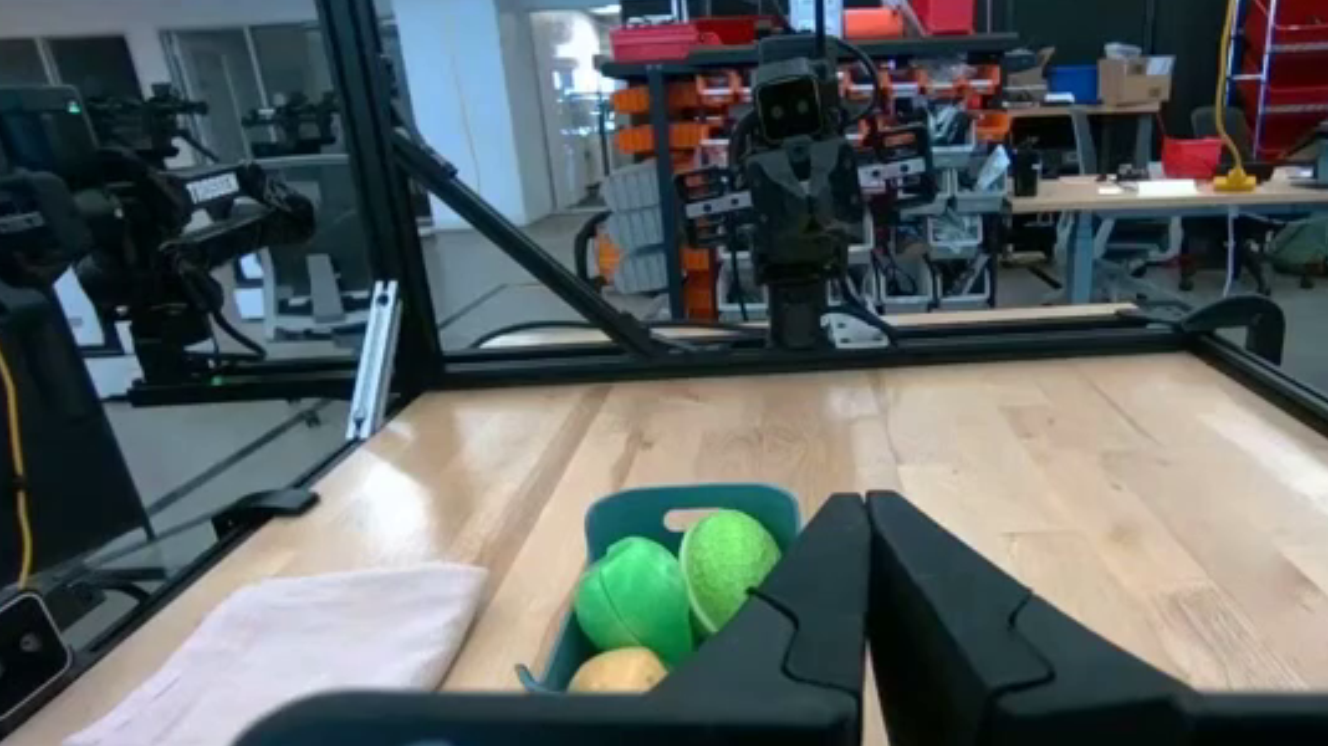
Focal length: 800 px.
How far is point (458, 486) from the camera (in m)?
0.546
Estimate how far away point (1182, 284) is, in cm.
334.3
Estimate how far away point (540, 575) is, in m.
0.434
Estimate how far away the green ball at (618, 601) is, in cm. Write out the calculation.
True size: about 4.6 cm
Opposite edges: (575, 601), (687, 601)
Size in pixels = 687 - 575 = 112 px
Depth = focal length * true size / size in pixels = 800 * 4.6 / 112 = 32.9 cm
